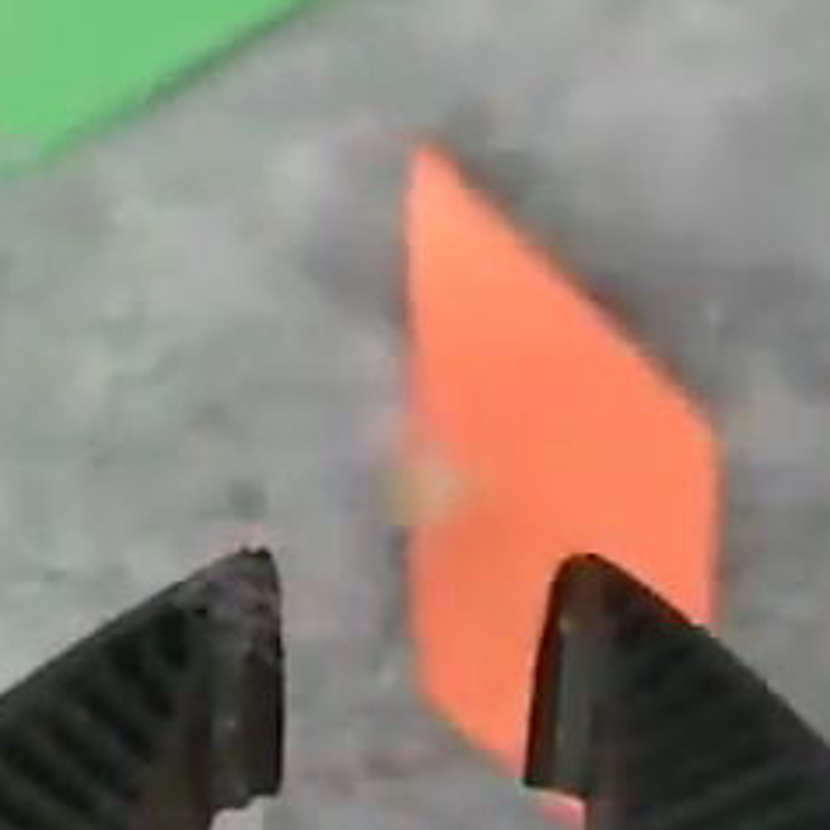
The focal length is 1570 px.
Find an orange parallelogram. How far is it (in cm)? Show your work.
Position in the image: (558, 446)
Edge pixels: (408, 458), (716, 461)
Apparent size = √((716 - 408)² + (461 - 458)²) = 308 px
Physical size ≈ 2.7 cm
Depth = focal length · physical size / apparent size = 1570 · 2.7 / 308 = 13.8 cm
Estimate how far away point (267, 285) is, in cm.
13.7
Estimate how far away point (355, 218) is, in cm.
13.6
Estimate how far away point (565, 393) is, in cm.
13.4
